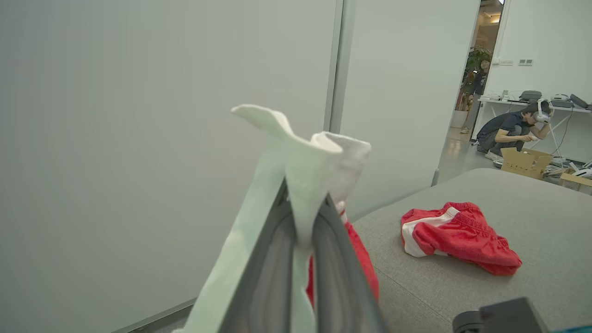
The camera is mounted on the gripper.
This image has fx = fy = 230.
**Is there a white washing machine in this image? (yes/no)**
no

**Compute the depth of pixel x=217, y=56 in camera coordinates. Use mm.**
469

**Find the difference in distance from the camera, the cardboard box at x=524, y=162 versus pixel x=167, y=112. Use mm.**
1415

